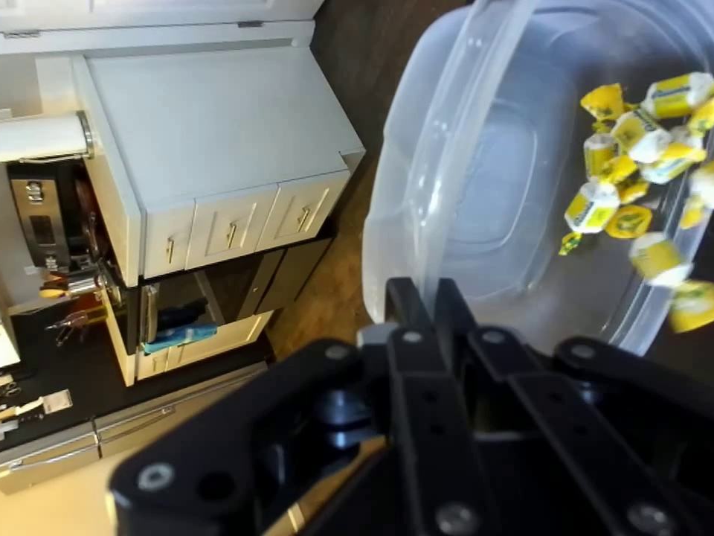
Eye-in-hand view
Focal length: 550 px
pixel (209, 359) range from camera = 3.27 m.
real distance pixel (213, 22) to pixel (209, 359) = 2.08 m.
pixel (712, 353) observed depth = 0.40 m.
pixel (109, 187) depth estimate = 1.65 m.
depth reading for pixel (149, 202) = 1.55 m.
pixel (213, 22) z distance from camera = 1.75 m.
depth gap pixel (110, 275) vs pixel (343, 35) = 0.49 m.
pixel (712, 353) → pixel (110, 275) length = 2.32 m.
